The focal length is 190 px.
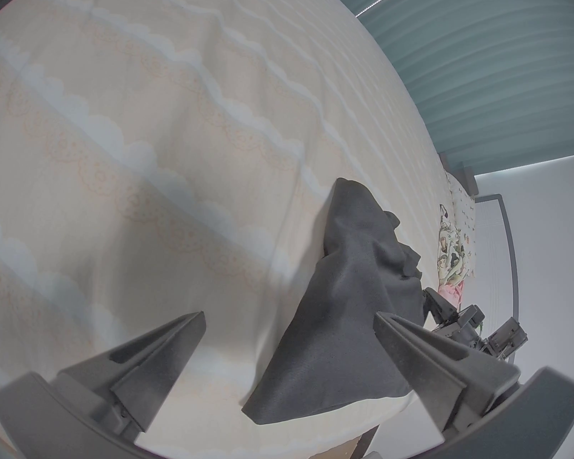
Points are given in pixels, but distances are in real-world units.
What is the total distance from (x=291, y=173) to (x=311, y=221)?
41 millimetres

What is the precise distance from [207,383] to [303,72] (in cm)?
29.2

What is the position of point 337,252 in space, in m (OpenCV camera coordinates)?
(0.039, 0.018, 0.140)

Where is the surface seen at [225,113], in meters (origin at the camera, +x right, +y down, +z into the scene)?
(-0.042, -0.080, 0.111)

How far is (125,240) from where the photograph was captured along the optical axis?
2.82 inches

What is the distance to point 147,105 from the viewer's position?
0.079 metres

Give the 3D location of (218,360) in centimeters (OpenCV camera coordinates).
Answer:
(-4.0, 7.6, 9.1)

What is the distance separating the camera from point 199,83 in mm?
99

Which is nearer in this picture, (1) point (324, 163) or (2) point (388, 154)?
(1) point (324, 163)

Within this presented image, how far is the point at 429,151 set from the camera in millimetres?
730

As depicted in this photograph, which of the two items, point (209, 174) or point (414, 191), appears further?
point (414, 191)

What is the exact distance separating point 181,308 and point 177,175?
7.1 centimetres

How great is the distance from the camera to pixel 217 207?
10.4 centimetres

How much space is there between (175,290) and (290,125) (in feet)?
0.489

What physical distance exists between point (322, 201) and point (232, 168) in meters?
0.082

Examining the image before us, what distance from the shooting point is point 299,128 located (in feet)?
0.507

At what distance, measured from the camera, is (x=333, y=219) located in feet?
0.500

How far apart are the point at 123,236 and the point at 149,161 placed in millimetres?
41

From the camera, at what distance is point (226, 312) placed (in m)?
0.099

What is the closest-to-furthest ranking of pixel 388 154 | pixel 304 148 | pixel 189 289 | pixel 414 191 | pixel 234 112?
1. pixel 189 289
2. pixel 234 112
3. pixel 304 148
4. pixel 388 154
5. pixel 414 191

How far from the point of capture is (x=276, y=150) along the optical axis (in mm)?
135

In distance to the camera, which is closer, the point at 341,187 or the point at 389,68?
the point at 341,187

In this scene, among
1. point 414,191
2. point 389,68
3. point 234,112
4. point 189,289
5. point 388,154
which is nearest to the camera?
point 189,289
